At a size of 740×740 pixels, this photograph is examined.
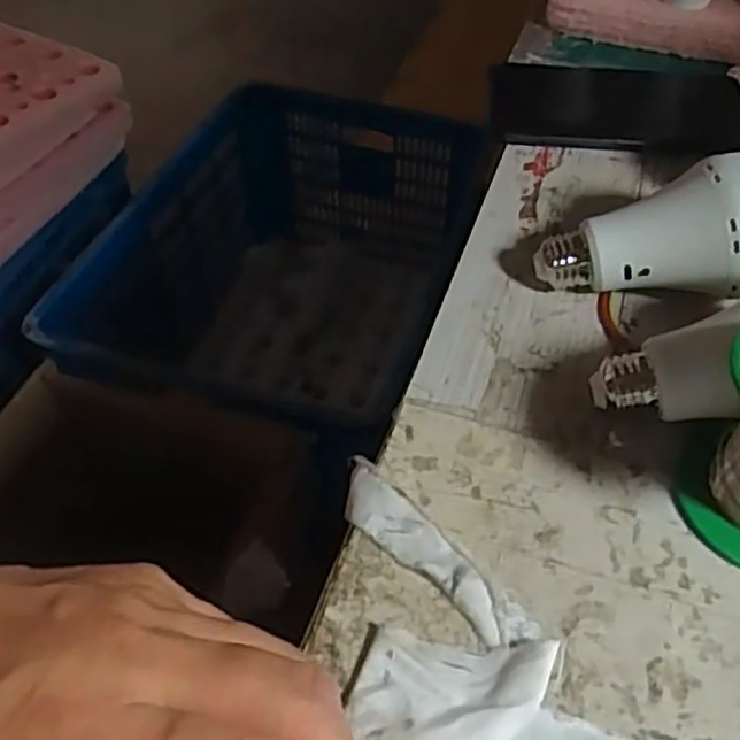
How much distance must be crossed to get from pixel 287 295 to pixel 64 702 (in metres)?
1.208

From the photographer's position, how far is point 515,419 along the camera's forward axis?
325 mm

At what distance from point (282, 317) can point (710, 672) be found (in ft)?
3.713

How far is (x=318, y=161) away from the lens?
1.358 m

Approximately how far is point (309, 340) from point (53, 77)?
1.779 ft

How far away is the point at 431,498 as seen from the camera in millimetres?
299

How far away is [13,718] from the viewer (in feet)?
0.590

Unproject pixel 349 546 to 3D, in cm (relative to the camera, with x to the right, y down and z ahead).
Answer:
(-0.7, 6.2, 28.7)

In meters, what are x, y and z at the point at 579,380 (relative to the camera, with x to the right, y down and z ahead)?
(0.090, 0.005, 0.337)

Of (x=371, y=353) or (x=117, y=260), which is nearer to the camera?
(x=117, y=260)

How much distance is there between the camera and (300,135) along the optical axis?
1.317 meters

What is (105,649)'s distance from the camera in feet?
0.634

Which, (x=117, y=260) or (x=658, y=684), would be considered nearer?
(x=658, y=684)

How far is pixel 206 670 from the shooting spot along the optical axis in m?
0.196

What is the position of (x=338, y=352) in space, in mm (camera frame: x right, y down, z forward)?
(-49, -30, 1281)

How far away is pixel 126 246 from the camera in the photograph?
107.7 cm

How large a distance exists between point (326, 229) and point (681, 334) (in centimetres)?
118.0

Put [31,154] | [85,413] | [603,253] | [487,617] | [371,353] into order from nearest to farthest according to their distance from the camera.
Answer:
[487,617], [603,253], [85,413], [31,154], [371,353]

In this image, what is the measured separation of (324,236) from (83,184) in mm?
484

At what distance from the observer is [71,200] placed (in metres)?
1.061

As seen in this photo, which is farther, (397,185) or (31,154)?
(397,185)

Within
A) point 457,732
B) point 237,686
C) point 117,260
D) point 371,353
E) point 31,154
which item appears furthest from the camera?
point 371,353

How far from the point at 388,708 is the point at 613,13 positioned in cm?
46.8
